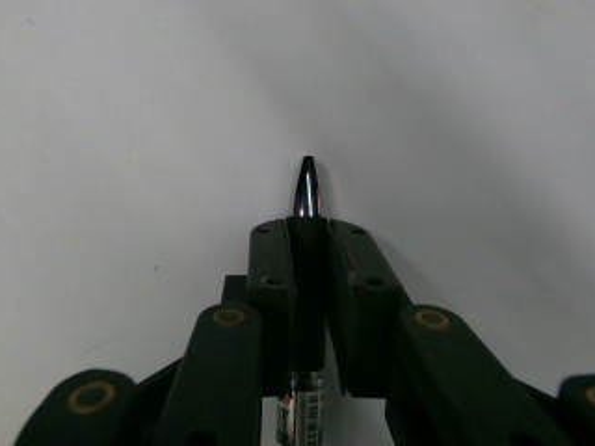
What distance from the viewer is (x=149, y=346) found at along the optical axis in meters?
0.111

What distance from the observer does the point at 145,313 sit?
4.37 inches

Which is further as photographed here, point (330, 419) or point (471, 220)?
point (471, 220)

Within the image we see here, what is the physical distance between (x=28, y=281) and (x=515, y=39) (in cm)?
15.5

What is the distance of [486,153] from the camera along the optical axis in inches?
4.55

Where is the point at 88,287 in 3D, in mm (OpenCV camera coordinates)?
(-60, 18, 111)

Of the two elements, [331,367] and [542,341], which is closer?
[331,367]

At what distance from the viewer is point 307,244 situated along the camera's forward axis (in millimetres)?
91

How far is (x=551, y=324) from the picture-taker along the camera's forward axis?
0.113m

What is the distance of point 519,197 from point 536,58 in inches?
1.56

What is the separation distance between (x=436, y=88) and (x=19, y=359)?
14.2cm

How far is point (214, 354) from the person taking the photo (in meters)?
0.060

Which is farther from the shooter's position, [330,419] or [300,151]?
[300,151]

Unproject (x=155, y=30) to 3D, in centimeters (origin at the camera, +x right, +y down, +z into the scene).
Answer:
(-4.2, -5.7, 11.6)

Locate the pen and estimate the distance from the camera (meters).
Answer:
[309, 192], 0.109 meters

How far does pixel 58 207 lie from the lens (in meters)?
0.112

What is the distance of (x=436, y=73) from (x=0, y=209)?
0.132 meters

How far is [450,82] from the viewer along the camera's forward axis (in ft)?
0.383
